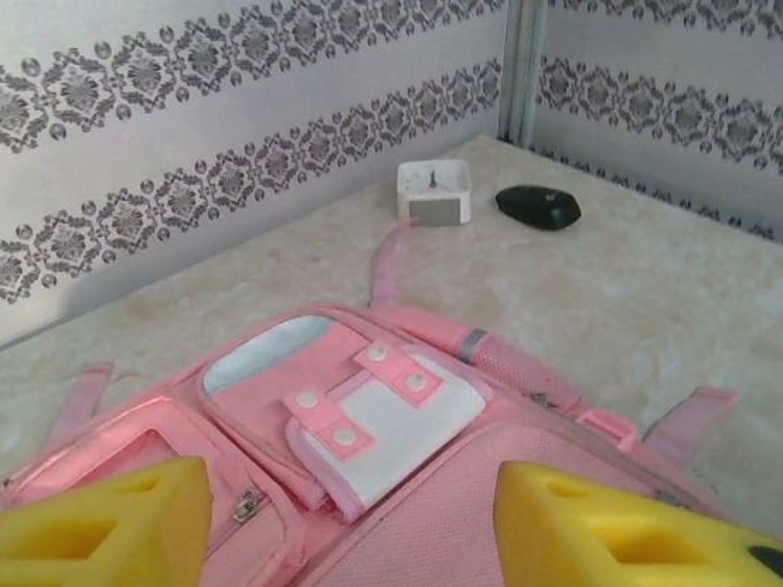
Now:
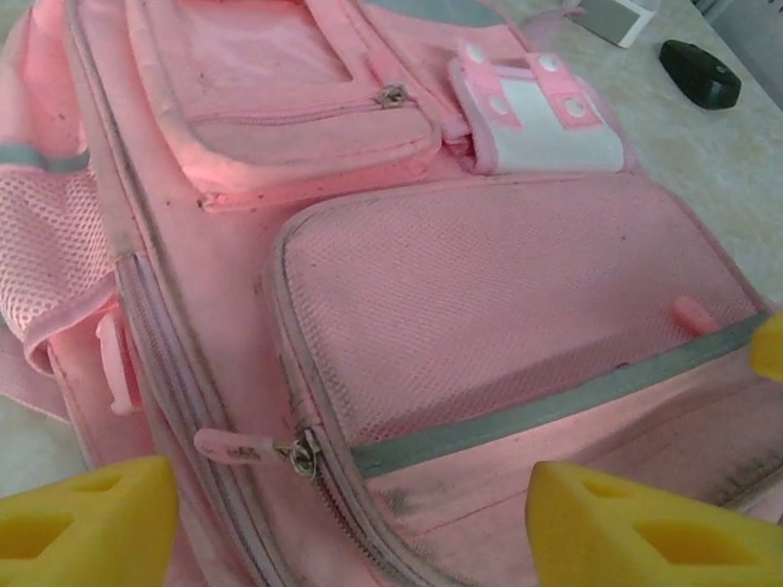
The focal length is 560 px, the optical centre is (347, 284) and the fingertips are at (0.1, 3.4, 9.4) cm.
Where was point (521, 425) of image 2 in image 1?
out of view
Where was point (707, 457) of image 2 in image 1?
out of view
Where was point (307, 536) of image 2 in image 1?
out of view
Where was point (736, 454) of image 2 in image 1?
out of view
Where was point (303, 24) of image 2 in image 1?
[164, 450]
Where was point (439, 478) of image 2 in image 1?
out of view
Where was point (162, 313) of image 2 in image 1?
out of view
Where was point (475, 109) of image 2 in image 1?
[322, 463]
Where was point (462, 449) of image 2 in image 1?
out of view
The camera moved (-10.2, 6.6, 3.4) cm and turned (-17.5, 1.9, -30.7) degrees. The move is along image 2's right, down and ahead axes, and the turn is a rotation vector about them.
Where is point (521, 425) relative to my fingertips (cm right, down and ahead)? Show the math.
In image 1: out of view, so can't triangulate
Estimated depth ≈ 17.0 cm
Right of the camera = (x - centre x) * depth / focal length = (521 - 347) * 17.0 / 560 = 5.3 cm
Down from the camera = (y - centre y) * depth / focal length = (425 - 284) * 17.0 / 560 = 4.3 cm
Offset = (right, down, depth) - fingertips = (5.3, 4.3, 17.0) - (0.1, 3.4, 9.4) = (5.2, 0.9, 7.6) cm
Between the fingers? no
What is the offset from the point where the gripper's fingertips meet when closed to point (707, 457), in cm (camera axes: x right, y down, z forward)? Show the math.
In image 1: out of view, so can't triangulate
Estimated depth ≈ 19.4 cm
Right of the camera ≈ 12.7 cm
Down from the camera ≈ 6.1 cm
Offset = (right, down, depth) - fingertips = (12.7, 6.1, 19.4) - (0.1, 3.4, 9.4) = (12.6, 2.7, 10.0) cm
Between the fingers? no
